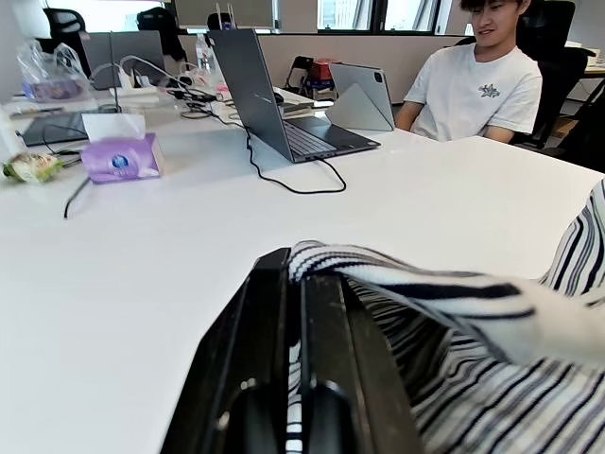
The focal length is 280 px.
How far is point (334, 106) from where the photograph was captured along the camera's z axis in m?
0.904

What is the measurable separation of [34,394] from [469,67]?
147.2cm

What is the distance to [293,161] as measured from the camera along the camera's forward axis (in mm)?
653

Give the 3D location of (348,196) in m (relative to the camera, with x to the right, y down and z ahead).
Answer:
(0.082, -0.087, 0.536)

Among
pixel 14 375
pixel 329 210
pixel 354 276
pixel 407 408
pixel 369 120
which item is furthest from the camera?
pixel 369 120

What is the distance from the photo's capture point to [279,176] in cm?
60.3

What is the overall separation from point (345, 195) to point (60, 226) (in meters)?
0.471

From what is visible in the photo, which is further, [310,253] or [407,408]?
[310,253]

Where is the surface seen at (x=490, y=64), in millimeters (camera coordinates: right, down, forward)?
(693, -663, 1065)

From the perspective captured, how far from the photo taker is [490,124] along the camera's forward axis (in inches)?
43.27

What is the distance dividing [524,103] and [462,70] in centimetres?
26.4

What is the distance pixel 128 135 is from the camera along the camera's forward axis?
1.824 feet

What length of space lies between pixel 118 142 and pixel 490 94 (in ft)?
4.042

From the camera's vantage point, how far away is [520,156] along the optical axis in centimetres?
72.9

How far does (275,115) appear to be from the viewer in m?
0.602

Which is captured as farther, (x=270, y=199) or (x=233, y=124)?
(x=233, y=124)

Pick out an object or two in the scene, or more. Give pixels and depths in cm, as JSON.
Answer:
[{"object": "purple tissue box", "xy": [121, 156], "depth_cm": 53.0}]

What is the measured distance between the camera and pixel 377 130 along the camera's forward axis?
2.885 ft
